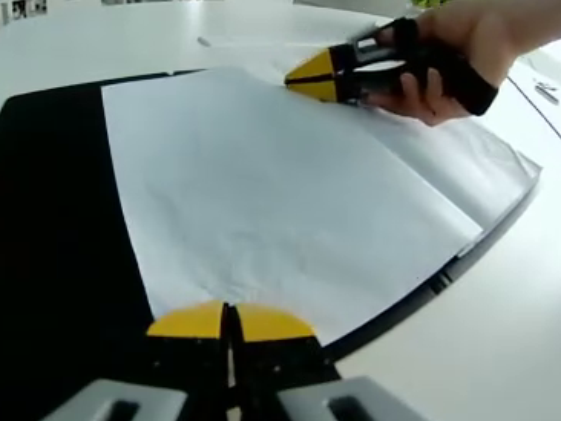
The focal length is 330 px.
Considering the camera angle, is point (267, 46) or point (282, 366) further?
point (267, 46)

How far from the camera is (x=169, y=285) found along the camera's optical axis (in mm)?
130

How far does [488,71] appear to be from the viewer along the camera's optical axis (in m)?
0.201

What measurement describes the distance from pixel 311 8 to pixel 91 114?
1029 millimetres

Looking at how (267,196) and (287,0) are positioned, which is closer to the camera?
(267,196)

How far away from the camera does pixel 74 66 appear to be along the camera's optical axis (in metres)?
0.308

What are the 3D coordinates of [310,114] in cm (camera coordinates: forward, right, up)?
(25.7, 2.6, 7.8)

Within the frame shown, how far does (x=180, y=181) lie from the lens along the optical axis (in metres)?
0.181

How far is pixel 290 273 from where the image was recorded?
146 millimetres

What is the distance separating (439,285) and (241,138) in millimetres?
160

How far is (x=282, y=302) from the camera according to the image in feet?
0.440

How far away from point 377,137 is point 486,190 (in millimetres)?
99

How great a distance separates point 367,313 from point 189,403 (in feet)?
0.310

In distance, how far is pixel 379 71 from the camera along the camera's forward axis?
25.5cm

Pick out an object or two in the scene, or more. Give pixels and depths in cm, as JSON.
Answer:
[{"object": "page", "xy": [269, 189], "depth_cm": 18.5}]

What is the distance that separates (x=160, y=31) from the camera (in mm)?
472

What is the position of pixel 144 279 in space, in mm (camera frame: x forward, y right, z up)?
(130, -57, -32)

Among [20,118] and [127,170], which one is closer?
[127,170]
